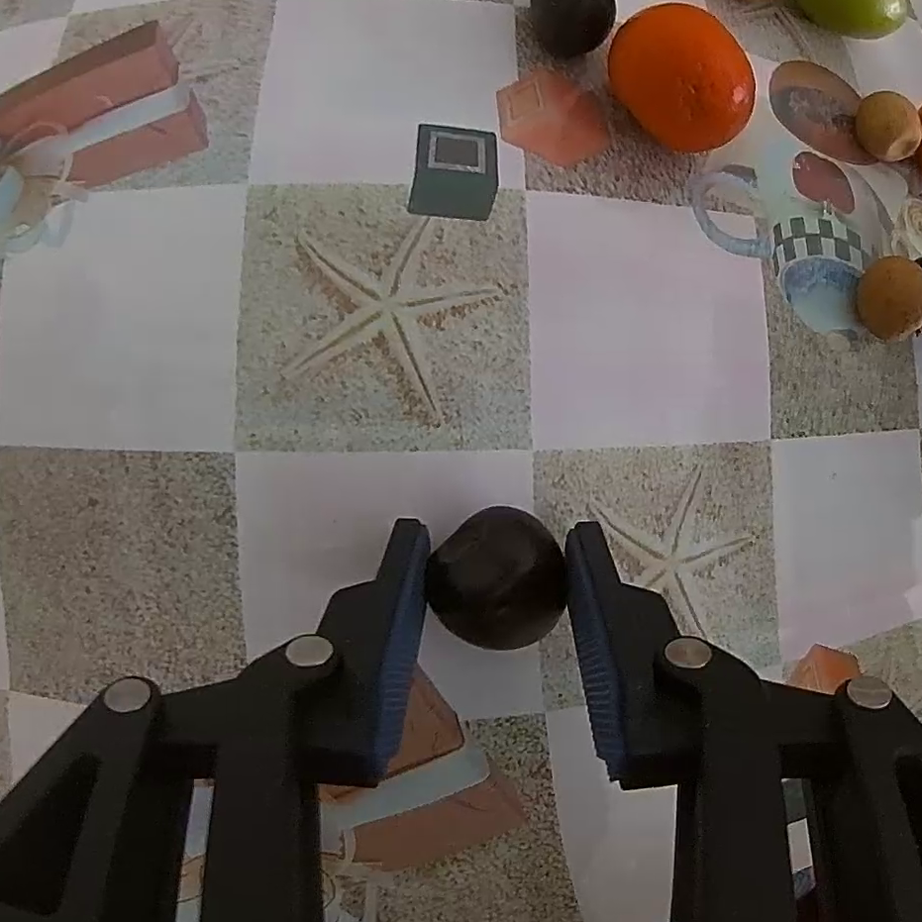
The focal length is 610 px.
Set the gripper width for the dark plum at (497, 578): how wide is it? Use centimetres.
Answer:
About 2.8 cm.
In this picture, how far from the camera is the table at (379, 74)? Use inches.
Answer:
I'd estimate 5.5 in.
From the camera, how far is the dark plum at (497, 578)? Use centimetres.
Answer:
Somewhere near 11.1 cm.
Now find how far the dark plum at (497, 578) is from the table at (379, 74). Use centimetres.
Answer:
Straight line: 12.3 cm.
